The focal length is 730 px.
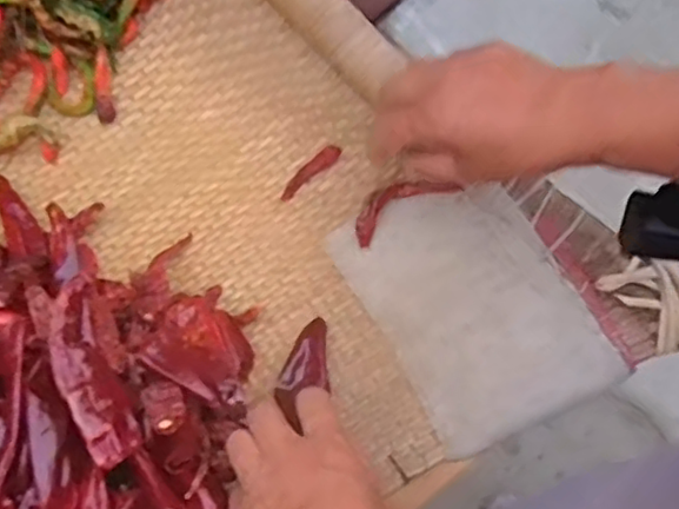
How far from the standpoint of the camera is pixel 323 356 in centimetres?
47.5

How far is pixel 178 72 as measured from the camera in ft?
1.91

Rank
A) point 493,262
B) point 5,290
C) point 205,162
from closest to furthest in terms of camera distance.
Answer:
point 5,290
point 493,262
point 205,162

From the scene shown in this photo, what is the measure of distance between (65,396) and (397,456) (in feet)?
0.64

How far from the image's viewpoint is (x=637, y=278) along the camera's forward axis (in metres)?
0.49

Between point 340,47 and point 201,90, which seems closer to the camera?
point 340,47

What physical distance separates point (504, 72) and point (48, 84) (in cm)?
36.1

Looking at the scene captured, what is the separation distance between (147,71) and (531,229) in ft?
1.08

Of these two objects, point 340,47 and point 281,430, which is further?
point 340,47

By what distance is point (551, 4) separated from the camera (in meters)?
1.66

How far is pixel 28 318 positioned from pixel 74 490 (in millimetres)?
116

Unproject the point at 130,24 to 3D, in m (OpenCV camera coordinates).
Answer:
(-0.172, -0.189, 0.588)

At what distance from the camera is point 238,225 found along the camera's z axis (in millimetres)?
544

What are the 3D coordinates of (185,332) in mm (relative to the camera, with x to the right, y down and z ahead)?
(-100, 51, 471)

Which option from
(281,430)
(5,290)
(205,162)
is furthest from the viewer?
(205,162)

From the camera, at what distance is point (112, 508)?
0.40 m

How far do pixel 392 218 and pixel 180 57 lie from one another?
0.23 m

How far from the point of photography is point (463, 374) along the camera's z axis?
471 millimetres

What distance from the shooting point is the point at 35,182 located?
545mm

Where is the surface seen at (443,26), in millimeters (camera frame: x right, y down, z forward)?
(231, -507, 1615)

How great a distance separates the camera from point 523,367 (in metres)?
0.47

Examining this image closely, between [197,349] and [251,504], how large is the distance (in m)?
0.12
